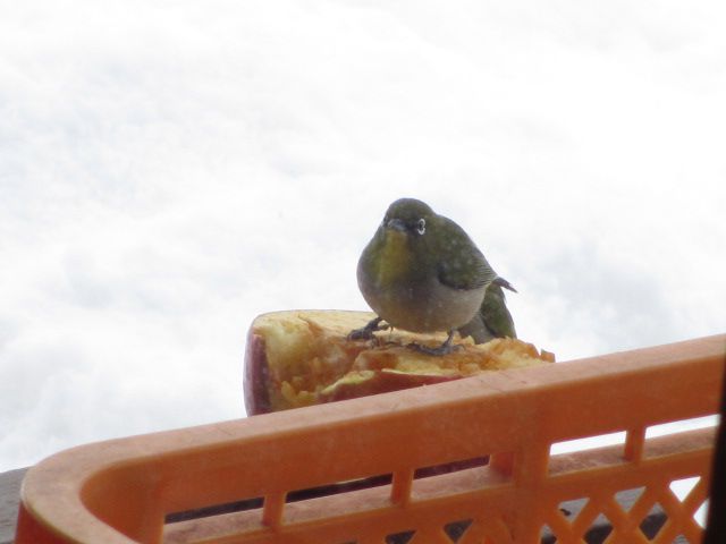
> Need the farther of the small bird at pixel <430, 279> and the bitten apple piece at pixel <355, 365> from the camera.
The small bird
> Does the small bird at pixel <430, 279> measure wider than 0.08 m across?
Nope
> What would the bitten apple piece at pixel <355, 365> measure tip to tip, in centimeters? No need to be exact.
8 cm
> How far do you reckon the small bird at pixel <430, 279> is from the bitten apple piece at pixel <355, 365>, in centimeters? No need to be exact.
8 cm
